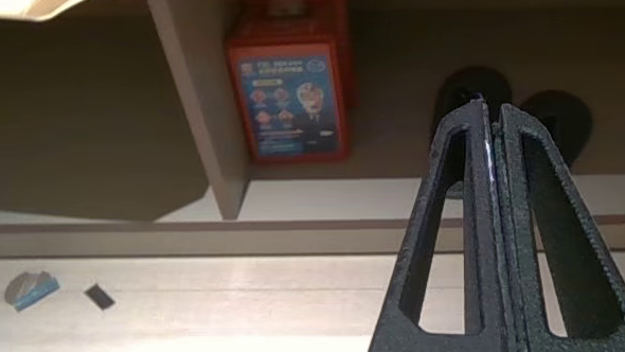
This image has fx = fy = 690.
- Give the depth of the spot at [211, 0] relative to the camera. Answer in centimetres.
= 84
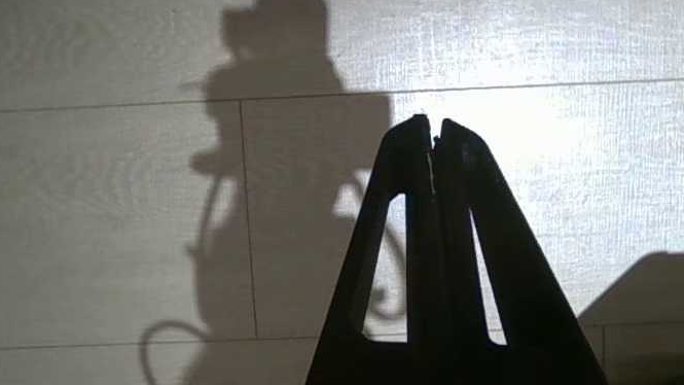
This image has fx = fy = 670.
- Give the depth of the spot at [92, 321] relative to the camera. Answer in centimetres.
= 58
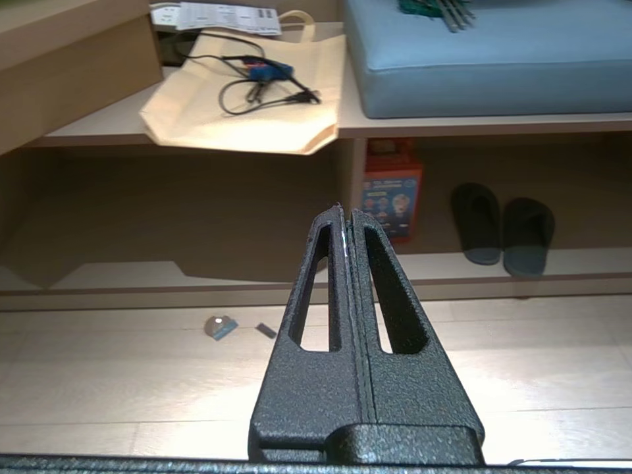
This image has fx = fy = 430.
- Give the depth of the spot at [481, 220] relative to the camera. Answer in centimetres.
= 100
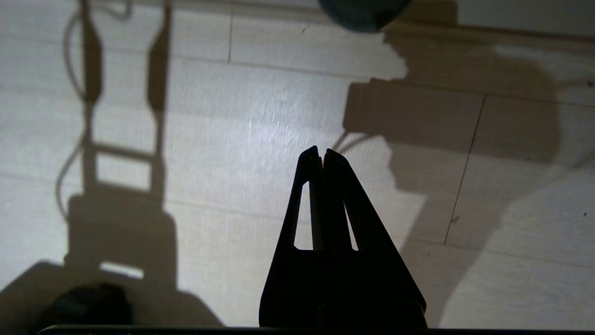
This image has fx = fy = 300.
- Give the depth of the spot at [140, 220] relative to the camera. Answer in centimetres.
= 44
